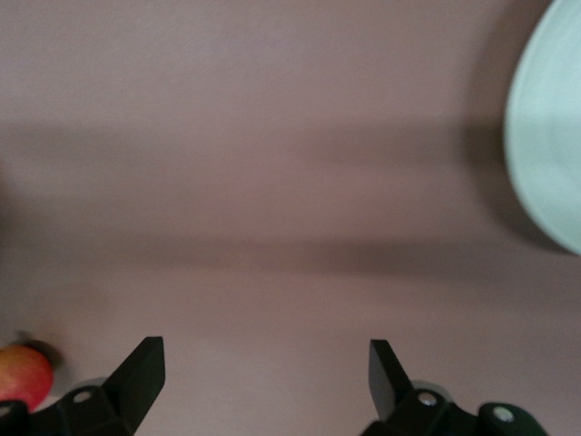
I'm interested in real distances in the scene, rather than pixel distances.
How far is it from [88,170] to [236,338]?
0.202 metres

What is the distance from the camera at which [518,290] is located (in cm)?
28.4

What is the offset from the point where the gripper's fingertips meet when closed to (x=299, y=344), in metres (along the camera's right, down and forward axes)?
(0.017, 0.059, 0.168)

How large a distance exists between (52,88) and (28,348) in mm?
271

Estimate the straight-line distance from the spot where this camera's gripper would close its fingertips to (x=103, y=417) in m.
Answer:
0.079

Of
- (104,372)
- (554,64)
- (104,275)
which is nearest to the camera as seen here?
(554,64)

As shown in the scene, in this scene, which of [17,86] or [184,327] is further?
[184,327]

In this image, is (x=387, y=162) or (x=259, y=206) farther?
(x=259, y=206)

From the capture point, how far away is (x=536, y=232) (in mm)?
266

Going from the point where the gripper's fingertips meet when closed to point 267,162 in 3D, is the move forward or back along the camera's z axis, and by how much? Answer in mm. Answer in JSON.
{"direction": "forward", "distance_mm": 111}

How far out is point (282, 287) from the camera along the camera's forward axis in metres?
0.312

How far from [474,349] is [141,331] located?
31.7 centimetres

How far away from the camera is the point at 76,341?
14.55 inches

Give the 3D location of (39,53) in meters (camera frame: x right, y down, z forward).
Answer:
(-0.195, -0.128, 0.268)

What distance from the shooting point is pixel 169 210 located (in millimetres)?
301

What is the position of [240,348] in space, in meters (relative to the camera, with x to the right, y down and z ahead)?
(-0.052, 0.126, 0.343)

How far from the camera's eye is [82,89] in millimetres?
273

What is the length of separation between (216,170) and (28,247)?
8.28 inches

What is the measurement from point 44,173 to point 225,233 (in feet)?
0.552

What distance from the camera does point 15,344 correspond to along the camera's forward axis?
38.3 centimetres

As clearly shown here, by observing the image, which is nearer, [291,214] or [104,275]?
[291,214]

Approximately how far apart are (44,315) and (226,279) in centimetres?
20.9

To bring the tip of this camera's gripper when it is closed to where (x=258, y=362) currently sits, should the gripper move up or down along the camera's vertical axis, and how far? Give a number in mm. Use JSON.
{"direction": "down", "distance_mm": 82}

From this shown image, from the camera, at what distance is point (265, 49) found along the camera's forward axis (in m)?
0.247

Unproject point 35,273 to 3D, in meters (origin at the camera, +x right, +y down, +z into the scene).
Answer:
(-0.255, 0.054, 0.345)

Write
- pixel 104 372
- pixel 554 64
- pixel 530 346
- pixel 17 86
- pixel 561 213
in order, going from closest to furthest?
pixel 554 64
pixel 561 213
pixel 17 86
pixel 530 346
pixel 104 372

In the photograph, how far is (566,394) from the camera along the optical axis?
31.2 centimetres
